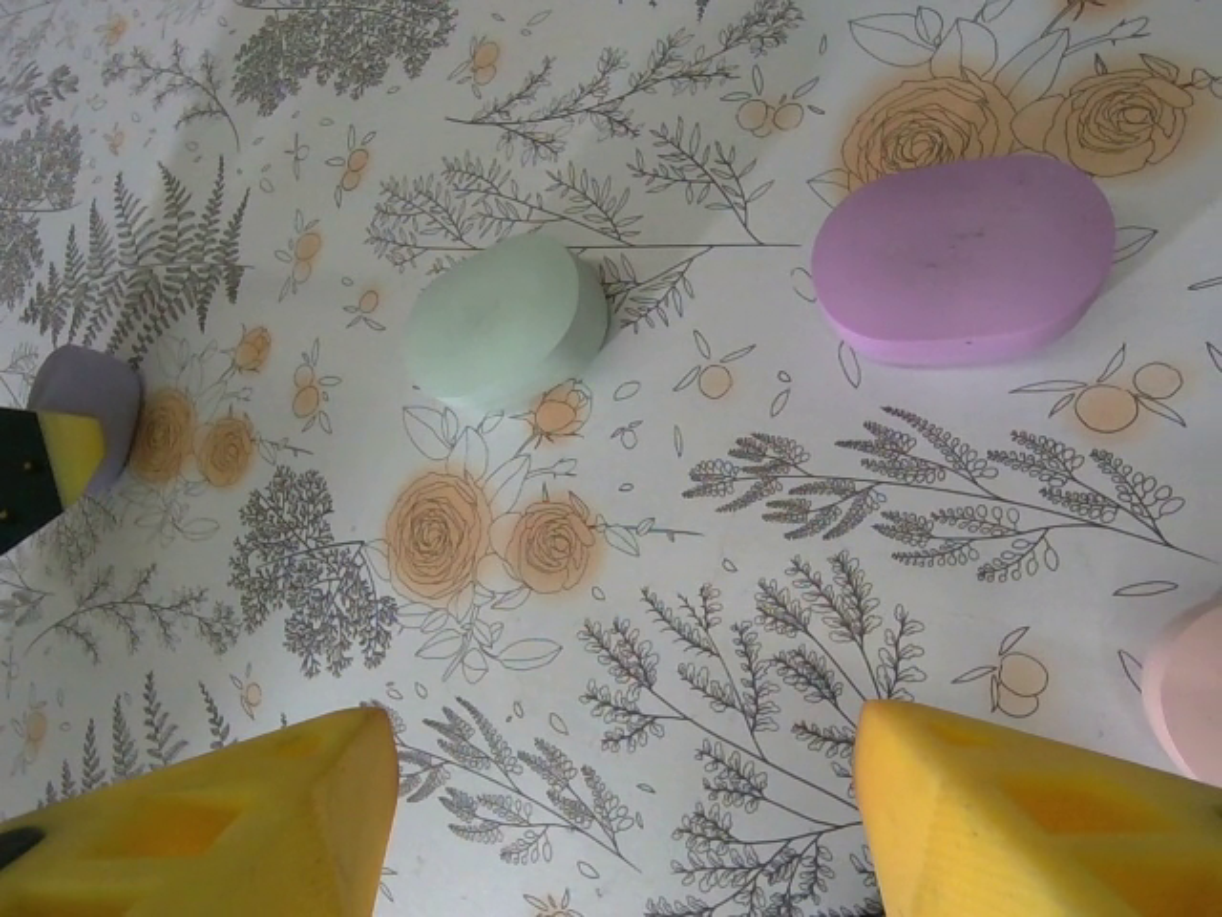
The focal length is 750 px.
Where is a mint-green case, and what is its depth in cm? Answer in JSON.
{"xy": [506, 321], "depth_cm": 20.1}
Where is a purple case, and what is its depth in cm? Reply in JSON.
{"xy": [965, 258], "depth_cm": 15.2}
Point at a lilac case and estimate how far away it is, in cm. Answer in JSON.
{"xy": [86, 390], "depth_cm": 28.4}
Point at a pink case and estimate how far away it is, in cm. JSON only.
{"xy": [1192, 688], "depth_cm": 12.7}
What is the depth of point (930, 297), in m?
0.155
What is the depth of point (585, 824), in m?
0.195
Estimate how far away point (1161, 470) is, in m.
0.154
